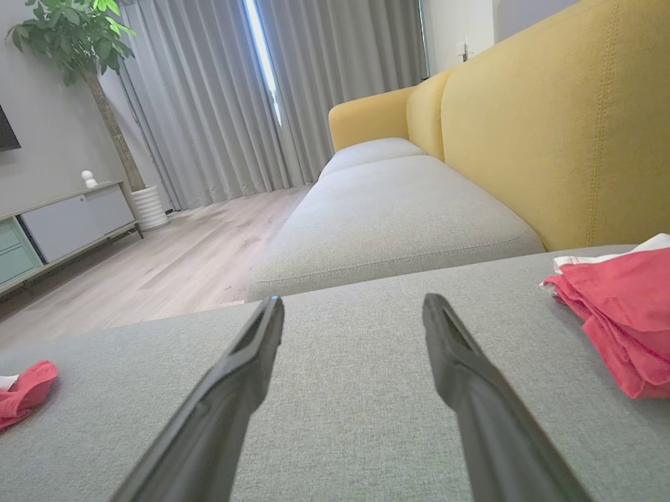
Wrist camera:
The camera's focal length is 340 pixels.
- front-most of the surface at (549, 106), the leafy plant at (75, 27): The surface at (549, 106).
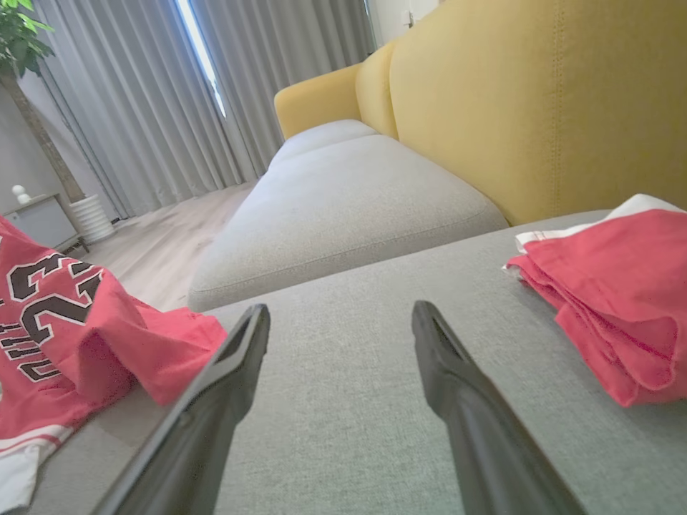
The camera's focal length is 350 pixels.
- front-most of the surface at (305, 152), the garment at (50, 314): The garment at (50, 314).
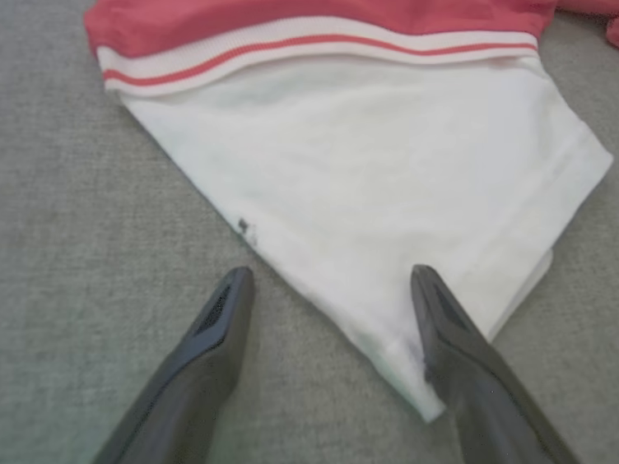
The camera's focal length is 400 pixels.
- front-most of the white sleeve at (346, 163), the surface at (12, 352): The surface at (12, 352).
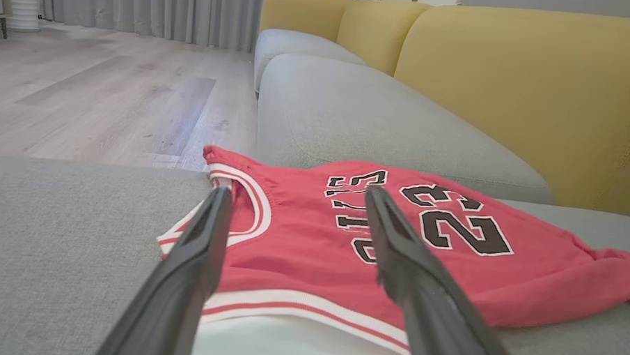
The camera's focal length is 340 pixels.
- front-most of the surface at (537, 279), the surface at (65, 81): The surface at (537, 279).
